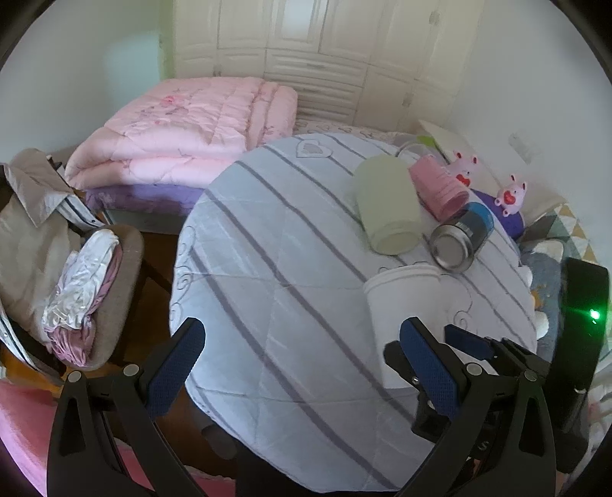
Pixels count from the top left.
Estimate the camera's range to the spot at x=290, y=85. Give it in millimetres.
1510mm

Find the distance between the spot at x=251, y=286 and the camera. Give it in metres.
0.212m

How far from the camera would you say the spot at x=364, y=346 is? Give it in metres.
0.193m

